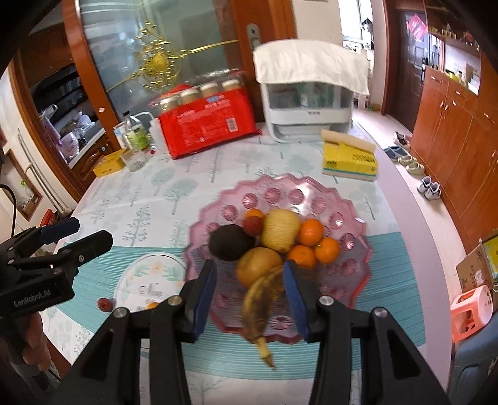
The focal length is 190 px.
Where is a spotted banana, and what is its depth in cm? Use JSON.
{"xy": [260, 308], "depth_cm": 18.2}
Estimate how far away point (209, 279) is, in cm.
9.6
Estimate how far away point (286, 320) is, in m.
0.211
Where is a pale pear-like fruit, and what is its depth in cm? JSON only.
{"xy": [282, 231], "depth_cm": 27.5}
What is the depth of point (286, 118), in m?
0.448
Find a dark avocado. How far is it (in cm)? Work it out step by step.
Location: (229, 241)
Edges: (212, 255), (244, 230)
Apparent span = √((244 - 212)² + (255 - 230)²) = 41 px
Physical span ≈ 6.0 cm
Distance = focal length · physical span / apparent span = 190 · 6.0 / 41 = 27.8 cm
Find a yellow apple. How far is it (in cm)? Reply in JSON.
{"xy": [258, 266], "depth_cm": 24.0}
